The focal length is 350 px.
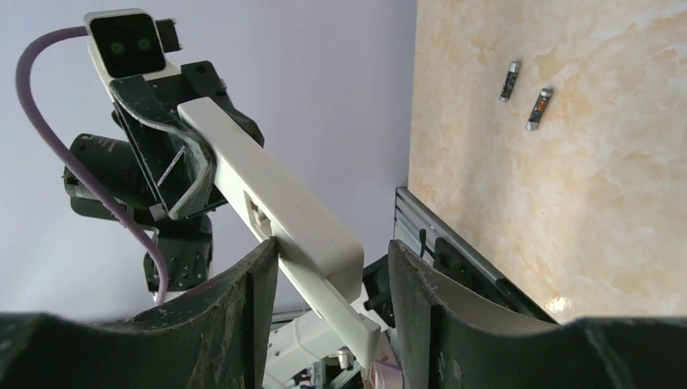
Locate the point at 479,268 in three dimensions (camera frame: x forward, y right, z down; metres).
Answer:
(0.475, 0.184, 0.098)

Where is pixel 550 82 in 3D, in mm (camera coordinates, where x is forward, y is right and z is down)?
(333, 198, -110)

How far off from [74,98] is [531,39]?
68.3 cm

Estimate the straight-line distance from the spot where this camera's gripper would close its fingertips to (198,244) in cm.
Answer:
23.7

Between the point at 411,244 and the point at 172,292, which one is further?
the point at 411,244

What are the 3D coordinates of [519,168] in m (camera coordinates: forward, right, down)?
(0.387, 0.195, -0.031)

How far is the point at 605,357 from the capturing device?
0.114 feet

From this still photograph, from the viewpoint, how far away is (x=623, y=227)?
274 mm

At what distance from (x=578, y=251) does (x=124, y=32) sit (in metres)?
0.41

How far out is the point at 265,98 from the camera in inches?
25.46

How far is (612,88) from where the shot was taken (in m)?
0.27

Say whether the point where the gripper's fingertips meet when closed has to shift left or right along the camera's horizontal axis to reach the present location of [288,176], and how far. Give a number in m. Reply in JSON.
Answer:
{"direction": "left", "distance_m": 0.020}

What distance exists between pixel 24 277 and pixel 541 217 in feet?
2.95

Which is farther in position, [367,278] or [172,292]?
[367,278]

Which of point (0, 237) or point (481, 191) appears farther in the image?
point (0, 237)

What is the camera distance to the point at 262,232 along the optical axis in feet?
0.53

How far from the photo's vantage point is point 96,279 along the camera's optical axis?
0.71m

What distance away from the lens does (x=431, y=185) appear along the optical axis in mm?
609

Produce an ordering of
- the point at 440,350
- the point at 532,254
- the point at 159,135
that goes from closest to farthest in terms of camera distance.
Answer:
1. the point at 440,350
2. the point at 159,135
3. the point at 532,254

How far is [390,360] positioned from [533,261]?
591mm

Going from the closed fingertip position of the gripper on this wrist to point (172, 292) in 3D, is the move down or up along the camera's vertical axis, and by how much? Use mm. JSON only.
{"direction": "down", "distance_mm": 77}

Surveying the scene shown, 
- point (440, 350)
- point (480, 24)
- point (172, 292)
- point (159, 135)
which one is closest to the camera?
point (440, 350)

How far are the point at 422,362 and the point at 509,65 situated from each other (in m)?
0.39

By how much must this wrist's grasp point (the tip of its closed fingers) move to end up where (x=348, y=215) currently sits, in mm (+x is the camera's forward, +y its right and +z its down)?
(626, 15, 20)

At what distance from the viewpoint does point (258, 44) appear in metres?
0.61

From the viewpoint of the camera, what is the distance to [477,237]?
0.48 m

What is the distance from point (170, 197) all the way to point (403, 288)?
0.17 metres
